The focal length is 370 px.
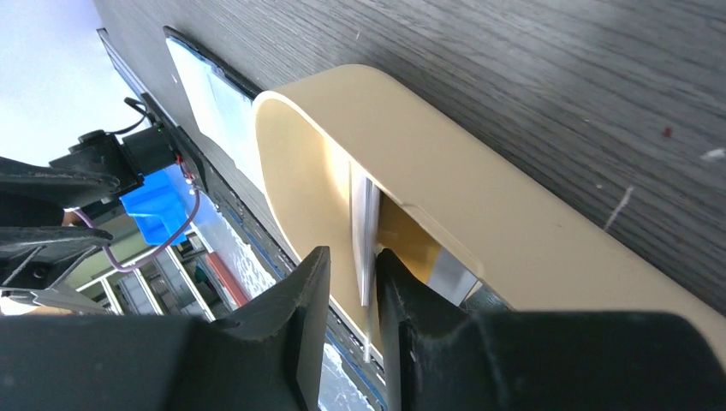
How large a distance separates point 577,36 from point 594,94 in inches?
0.55

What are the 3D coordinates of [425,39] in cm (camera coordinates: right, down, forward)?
(2.1, -5.4, 11.7)

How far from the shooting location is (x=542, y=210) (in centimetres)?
9.9

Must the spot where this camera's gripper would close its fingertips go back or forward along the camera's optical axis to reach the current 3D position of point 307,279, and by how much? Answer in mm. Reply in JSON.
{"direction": "back", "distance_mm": 45}

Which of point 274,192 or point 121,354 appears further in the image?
point 274,192

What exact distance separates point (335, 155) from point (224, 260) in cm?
73.7

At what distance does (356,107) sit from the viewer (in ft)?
0.381

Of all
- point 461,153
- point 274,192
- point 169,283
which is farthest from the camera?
point 169,283

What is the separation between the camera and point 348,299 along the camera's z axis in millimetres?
179

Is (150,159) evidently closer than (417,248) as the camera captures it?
No

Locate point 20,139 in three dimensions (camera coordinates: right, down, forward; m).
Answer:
(-0.627, -0.130, 0.681)

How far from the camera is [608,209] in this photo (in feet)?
0.321

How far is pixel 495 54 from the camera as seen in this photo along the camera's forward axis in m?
0.102

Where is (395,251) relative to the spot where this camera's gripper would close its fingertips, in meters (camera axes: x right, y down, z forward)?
(0.019, 0.000, 0.015)

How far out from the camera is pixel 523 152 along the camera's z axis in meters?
0.110

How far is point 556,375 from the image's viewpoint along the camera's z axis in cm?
3.1

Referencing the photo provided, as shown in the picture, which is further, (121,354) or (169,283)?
(169,283)

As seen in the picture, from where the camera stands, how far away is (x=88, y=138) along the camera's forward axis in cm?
47.6

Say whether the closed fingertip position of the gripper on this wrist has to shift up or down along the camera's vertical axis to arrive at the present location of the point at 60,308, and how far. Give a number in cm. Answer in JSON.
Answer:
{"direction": "down", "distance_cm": 20.4}

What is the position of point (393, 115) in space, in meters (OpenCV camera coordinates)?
(0.011, -0.030, 0.116)

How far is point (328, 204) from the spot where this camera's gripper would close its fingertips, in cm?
5.1

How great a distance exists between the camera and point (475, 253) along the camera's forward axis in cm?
8.8

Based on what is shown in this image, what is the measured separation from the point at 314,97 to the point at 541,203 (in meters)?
0.074

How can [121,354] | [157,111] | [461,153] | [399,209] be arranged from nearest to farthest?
[121,354] < [461,153] < [399,209] < [157,111]

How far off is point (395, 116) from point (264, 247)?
1.191 feet

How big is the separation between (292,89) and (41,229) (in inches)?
7.19

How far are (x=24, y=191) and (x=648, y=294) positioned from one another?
0.304 metres
